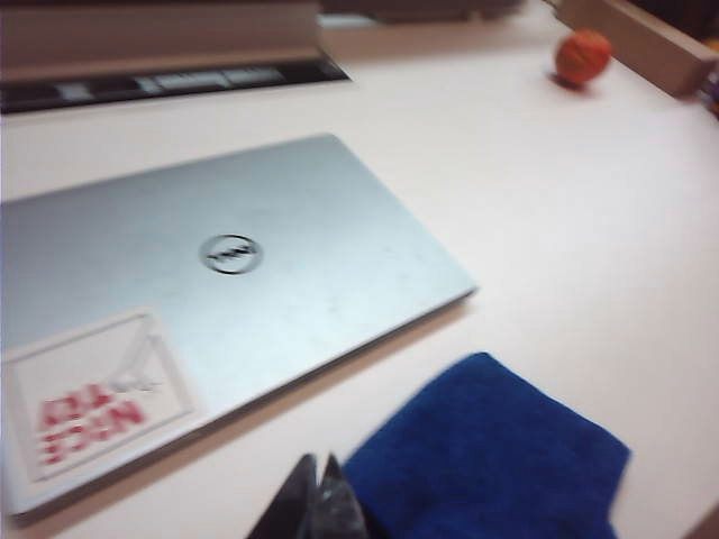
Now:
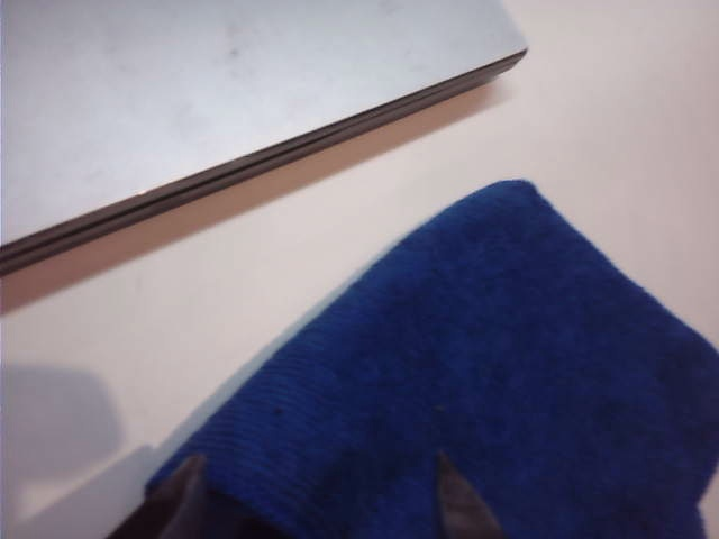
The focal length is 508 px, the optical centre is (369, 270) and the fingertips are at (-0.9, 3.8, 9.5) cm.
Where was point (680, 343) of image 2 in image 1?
[585, 430]
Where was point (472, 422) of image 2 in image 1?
[467, 480]
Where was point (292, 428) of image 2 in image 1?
[373, 468]
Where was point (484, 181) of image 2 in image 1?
[463, 354]
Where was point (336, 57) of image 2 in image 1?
[380, 303]
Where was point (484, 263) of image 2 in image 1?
[465, 395]
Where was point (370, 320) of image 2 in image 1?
[407, 425]
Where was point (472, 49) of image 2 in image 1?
[446, 290]
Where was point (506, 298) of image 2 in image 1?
[480, 413]
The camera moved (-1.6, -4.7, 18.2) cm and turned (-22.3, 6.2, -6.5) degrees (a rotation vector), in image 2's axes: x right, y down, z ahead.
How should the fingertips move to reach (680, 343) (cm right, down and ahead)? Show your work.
Same point in image 1: (585, 430)
Lens distortion: small
Without the rotation = (585, 430) rotated by (22.3, -6.2, 6.5) degrees = (507, 244)
Disparity in x = 507 − 680 = -173 px
Pixels from centre = 507 − 369 = 138 px
Depth = (focal length × move right − pixels from centre × move ahead) / disparity = (508 × (-1.6) − 138 × 18.2) / (-173) = (-812.8 − 2511.6) / (-173) = -3324.4 / (-173) = 19.2 cm
Right of the camera ≈ 11.6 cm
Down from the camera ≈ 2.7 cm
From the fingertips = (right, down, depth) − fingertips = (11.6, 2.7, 19.2) − (-0.9, 3.8, 9.5) = (12.5, -1.1, 9.7) cm
Is that point where the fingertips would close? no
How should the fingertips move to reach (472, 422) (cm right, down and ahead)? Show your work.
Same point in image 1: (467, 480)
Lens distortion: small
Without the rotation = (467, 480) rotated by (22.3, -6.2, 6.5) degrees = (394, 276)
Disparity in y = 276 − 422 = -146 px
Pixels from centre = 276 − 270 = 6 px
Depth = (focal length × move down − pixels from centre × move ahead) / disparity = (508 × (-4.7) − 6 × 18.2) / (-146) = (-2387.6 − 109.2) / (-146) = -2496.8 / (-146) = 17.1 cm
Right of the camera = (x − centre x) × depth / focal length = (472 − 369) × 17.1 / 508 = 3.5 cm
Down from the camera = (y − centre y) × depth / focal length = (422 − 270) × 17.1 / 508 = 5.1 cm
From the fingertips = (right, down, depth) − fingertips = (3.5, 5.1, 17.1) − (-0.9, 3.8, 9.5) = (4.4, 1.3, 7.6) cm
Is that point where the fingertips would close? no
